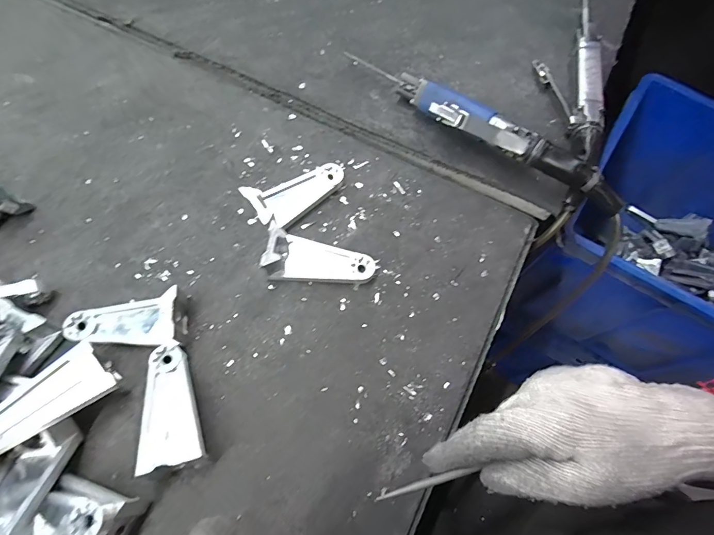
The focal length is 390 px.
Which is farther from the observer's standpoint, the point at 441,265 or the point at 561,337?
the point at 561,337

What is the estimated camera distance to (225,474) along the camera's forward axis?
28.8 centimetres

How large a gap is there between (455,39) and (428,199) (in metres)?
0.217

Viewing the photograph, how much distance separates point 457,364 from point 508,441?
0.101m

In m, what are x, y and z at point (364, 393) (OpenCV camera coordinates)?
(0.006, 0.106, 0.317)

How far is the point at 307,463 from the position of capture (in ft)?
0.969

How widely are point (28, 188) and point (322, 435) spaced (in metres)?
0.356

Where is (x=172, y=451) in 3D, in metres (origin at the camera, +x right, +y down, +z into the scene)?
(-0.131, 0.131, 0.269)

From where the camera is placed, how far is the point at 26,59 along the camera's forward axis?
0.427 metres

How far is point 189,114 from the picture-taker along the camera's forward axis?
1.359 ft

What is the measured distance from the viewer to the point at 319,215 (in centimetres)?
37.8

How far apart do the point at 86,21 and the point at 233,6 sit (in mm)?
162

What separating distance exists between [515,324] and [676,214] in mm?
476

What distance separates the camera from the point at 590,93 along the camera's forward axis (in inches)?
16.11

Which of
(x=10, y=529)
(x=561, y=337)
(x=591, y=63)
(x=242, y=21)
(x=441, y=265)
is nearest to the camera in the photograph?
(x=10, y=529)

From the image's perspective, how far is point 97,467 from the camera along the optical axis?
0.286 metres

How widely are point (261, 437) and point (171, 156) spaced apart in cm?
28.5

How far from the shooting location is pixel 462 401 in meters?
0.320

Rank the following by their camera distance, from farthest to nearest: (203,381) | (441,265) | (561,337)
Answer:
1. (561,337)
2. (441,265)
3. (203,381)

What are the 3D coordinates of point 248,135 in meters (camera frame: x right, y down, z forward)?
(-0.111, -0.134, 0.408)

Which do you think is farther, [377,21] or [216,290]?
[377,21]

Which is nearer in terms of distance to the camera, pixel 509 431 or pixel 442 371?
pixel 509 431

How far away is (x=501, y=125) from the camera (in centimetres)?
37.7
